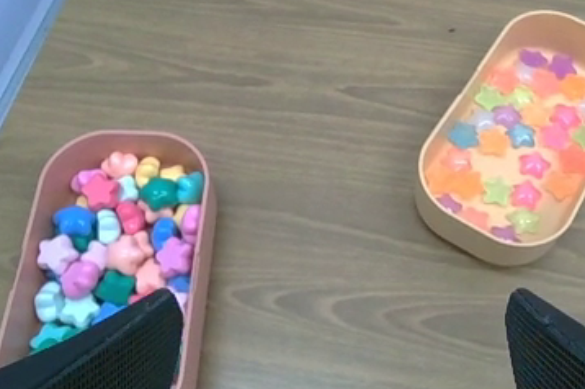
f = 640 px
How far does the arm still need to advance before the fingertips are even with the peach oblong tray at x=510, y=160?
[a] 118 mm
[b] 58 mm
[c] 239 mm
[c] 239 mm
sideways offset the peach oblong tray at x=510, y=160 vs gripper
[a] 107 mm to the left
[b] 107 mm to the right
[b] 107 mm to the right
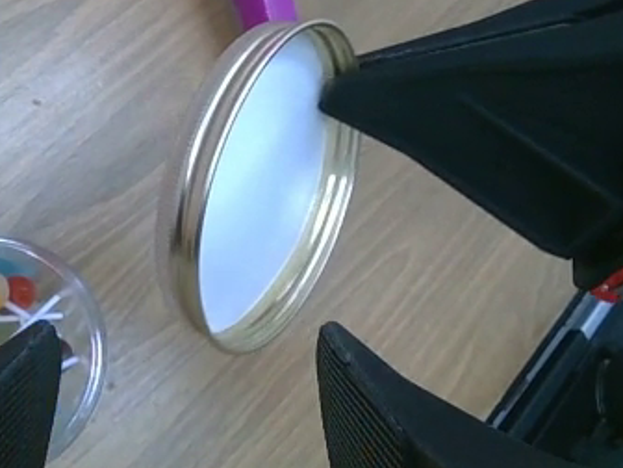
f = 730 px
How far does the arm still need to advance before the fingertips are even with the lid at x=260, y=175?
[a] 25 mm
[b] 100 mm
[c] 50 mm
[d] 13 mm
[c] 50 mm
sideways offset the lid at x=260, y=175 vs gripper
18 mm to the right
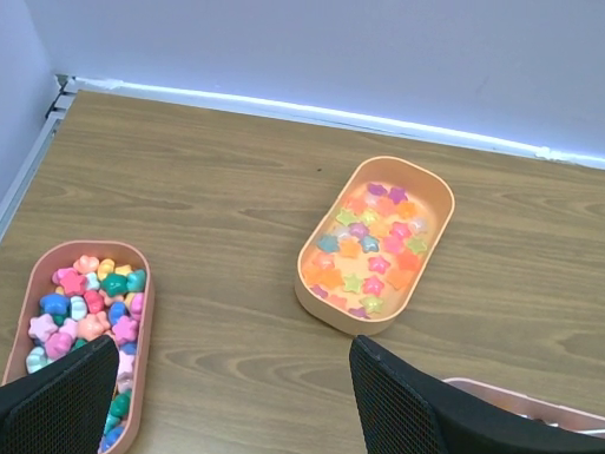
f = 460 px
How far does the arm still need to advance before the fingertips are even with the peach oblong tray at x=60, y=256?
[a] 343 mm
[b] 206 mm
[b] 206 mm
sideways offset the peach oblong tray at x=60, y=256 vs gripper
[a] 164 mm to the left
[b] 164 mm to the right
[a] 164 mm to the left
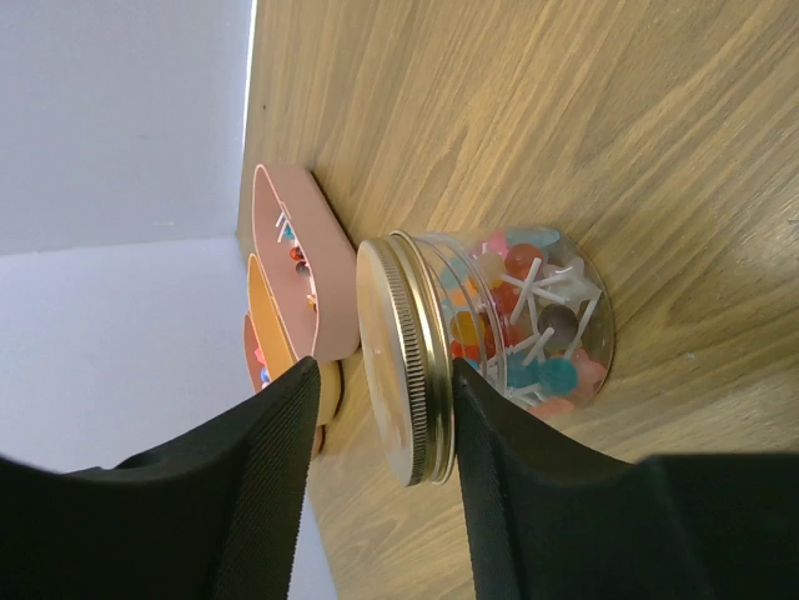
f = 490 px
How far does the arm still need to advance before the fingertips are even with the oblong pink tray at x=326, y=334?
[a] 200 mm
[b] 313 mm
[c] 128 mm
[c] 128 mm
sideways offset the oblong pink tray at x=326, y=334 vs gripper
[a] 48 mm to the right
[b] 48 mm to the left
[b] 48 mm to the left
